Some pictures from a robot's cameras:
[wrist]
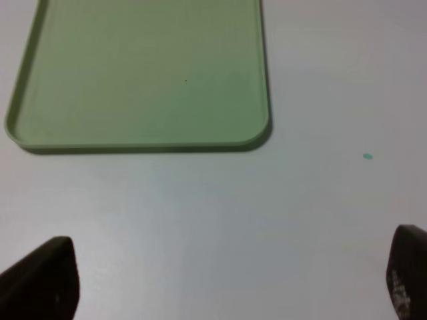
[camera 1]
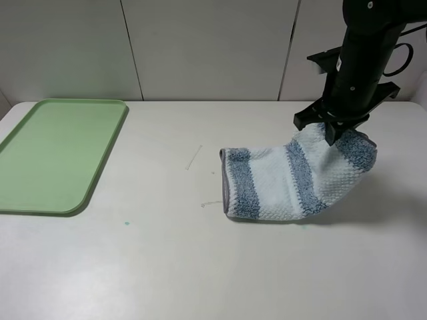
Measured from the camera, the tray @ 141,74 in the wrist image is 44.9 cm away.
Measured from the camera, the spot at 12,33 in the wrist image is 48.5 cm away.
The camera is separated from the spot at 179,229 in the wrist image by 36.4 cm.
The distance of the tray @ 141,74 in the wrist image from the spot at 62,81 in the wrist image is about 8.5 cm.
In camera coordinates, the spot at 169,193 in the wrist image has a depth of 38.1 cm.
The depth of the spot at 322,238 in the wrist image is 35.8 cm.
